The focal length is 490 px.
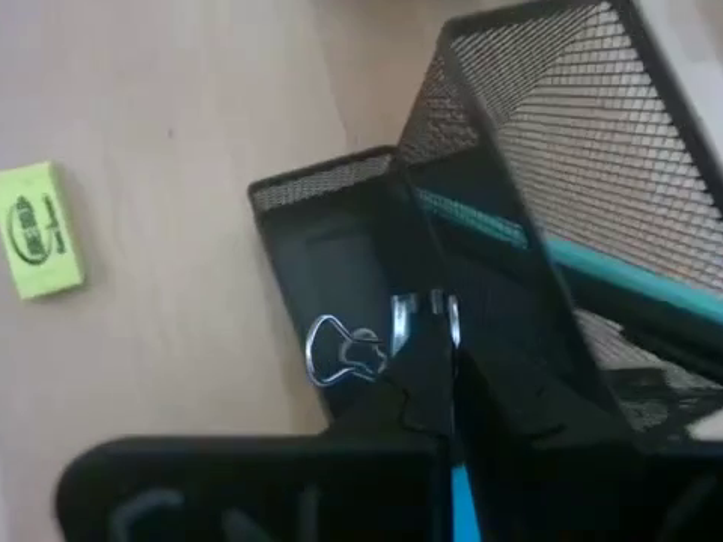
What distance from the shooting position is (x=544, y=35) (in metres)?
0.124

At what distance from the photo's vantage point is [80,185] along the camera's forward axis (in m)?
0.190

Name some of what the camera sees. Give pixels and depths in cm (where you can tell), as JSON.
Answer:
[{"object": "mesh organizer", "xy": [553, 226]}, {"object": "binder clip", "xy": [374, 345], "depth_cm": 18.8}]

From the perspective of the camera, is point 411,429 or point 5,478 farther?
point 5,478

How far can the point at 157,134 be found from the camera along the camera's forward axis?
0.649 ft

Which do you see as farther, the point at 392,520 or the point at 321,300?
the point at 321,300

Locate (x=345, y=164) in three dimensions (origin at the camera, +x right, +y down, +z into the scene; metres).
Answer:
(-0.005, -0.036, 0.168)

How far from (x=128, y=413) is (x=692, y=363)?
17.7 centimetres

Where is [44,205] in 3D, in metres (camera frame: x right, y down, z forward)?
(-0.113, -0.023, 0.182)

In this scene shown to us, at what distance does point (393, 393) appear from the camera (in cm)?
6.9

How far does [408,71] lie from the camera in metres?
0.220

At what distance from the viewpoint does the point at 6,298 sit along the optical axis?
0.178 m

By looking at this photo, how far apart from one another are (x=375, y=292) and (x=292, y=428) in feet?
0.195

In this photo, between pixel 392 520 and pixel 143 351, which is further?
pixel 143 351

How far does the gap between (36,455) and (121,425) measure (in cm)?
2.6

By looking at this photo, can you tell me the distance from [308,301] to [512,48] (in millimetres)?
113

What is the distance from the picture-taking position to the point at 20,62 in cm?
19.6

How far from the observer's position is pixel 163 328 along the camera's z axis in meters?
0.183
